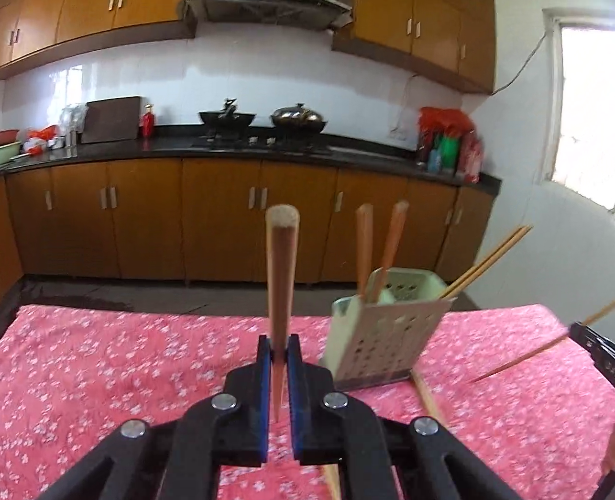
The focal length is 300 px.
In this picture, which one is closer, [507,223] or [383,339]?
[383,339]

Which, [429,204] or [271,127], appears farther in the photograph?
[271,127]

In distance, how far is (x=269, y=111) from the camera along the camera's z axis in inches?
67.12

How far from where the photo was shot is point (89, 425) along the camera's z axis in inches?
7.98

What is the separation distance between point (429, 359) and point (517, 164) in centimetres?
173.3

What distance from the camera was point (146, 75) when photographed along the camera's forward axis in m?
1.41

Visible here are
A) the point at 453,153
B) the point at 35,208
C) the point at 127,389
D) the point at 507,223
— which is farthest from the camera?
the point at 453,153

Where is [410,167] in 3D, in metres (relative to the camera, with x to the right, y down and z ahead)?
(0.622, -0.499, 1.643)

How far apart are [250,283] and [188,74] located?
53.70 inches

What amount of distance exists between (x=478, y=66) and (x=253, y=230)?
1.87 m

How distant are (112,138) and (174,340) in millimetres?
1709

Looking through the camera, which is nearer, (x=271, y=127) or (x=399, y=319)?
(x=399, y=319)

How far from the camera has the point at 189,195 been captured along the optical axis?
128.9cm

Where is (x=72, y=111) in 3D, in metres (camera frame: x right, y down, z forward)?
(-1.446, -0.933, 1.268)

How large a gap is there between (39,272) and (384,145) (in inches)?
95.81

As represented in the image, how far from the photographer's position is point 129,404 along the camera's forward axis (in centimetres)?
24.6

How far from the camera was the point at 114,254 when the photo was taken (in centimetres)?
130.7

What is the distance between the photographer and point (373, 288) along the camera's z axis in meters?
0.26

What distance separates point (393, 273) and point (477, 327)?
1.035ft

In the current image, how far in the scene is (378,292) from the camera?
0.26 meters

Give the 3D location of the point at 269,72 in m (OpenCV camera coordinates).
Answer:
(-0.206, -1.121, 1.598)

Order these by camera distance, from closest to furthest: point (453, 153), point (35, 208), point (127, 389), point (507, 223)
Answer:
1. point (127, 389)
2. point (35, 208)
3. point (507, 223)
4. point (453, 153)

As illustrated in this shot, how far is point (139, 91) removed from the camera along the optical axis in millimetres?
1444
